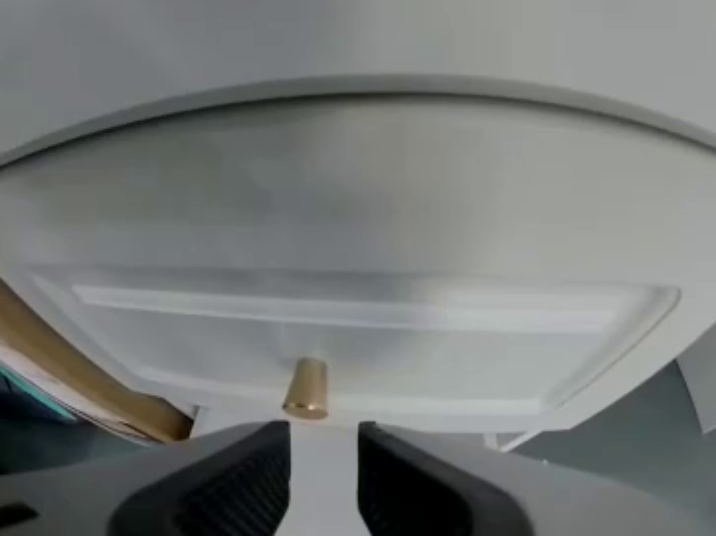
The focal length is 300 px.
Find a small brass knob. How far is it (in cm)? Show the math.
Pixel: (307, 384)
Opposite edges: (305, 358), (305, 420)
Size in the image = 420 - 358 = 62 px
Actual size ~ 2.8 cm
Depth = focal length * actual size / size in the image = 300 * 2.8 / 62 = 13.5 cm
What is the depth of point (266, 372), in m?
0.151
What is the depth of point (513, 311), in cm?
8.9
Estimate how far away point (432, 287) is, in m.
0.086
